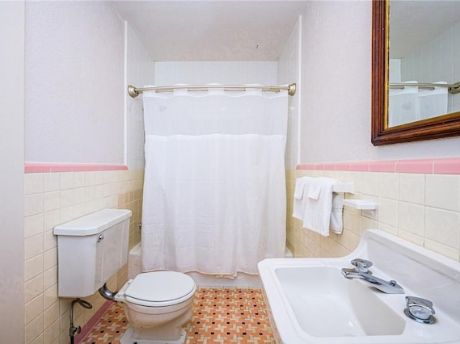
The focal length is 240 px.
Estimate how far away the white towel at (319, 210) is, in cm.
118.8
